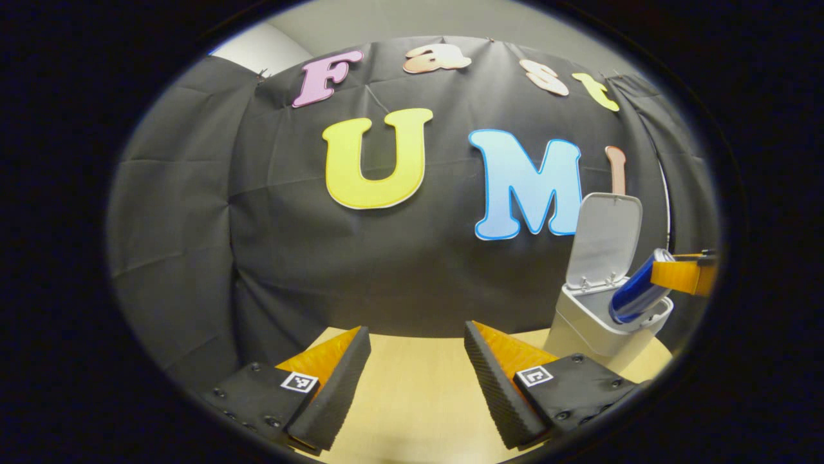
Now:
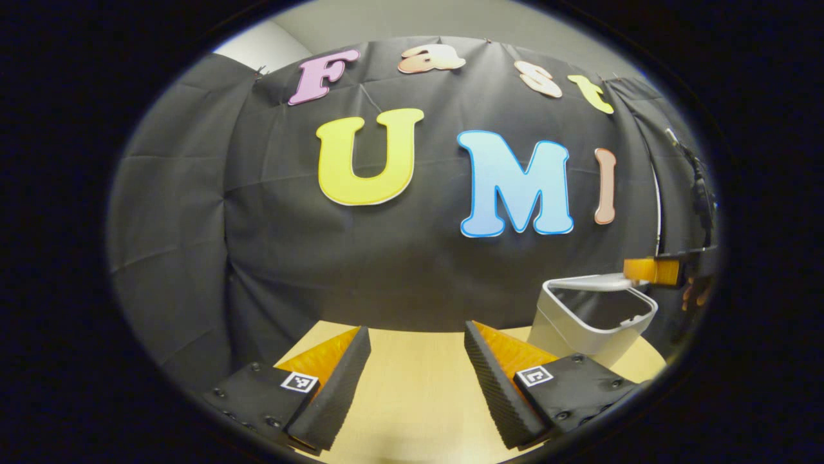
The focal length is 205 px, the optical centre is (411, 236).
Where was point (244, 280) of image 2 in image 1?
[251, 286]
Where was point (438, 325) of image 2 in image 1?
[451, 330]
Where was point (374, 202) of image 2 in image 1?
[384, 205]
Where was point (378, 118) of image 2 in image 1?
[386, 119]
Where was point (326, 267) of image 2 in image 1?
[335, 273]
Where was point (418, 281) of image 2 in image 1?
[431, 287]
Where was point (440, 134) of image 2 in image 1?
[449, 134]
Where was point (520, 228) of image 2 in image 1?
[535, 229]
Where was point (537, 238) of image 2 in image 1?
[553, 240]
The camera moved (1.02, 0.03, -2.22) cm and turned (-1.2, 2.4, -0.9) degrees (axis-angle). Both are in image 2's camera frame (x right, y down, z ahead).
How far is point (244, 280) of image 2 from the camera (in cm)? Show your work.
In image 1: (251, 286)
Lens distortion: too large to triangulate
Depth by eye ≈ 65.2 cm
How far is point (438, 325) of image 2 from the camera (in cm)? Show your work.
In image 1: (451, 330)
Lens distortion: too large to triangulate
Depth by eye ≈ 61.4 cm
